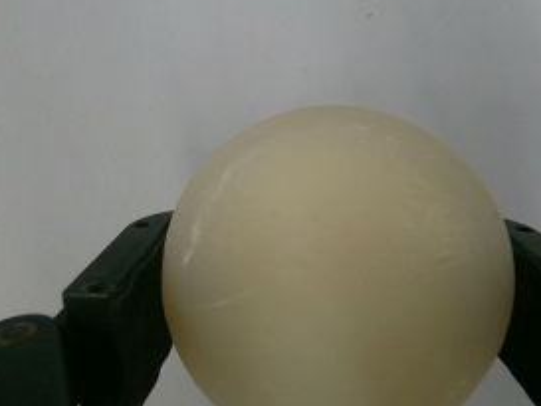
<question>Does the cream soap bar at (337, 276) appear closer to the camera than the point at (191, 393) in this picture? Write 1 for yes and 0 for no.</question>
<answer>1</answer>
<question>The point at (161, 68) is how far from the camera (m)?</question>
<answer>Close to 0.134 m.</answer>
<question>Which is the closer of the two, the point at (250, 307) or the point at (296, 60)?</question>
<answer>Pretty sure it's the point at (250, 307).</answer>
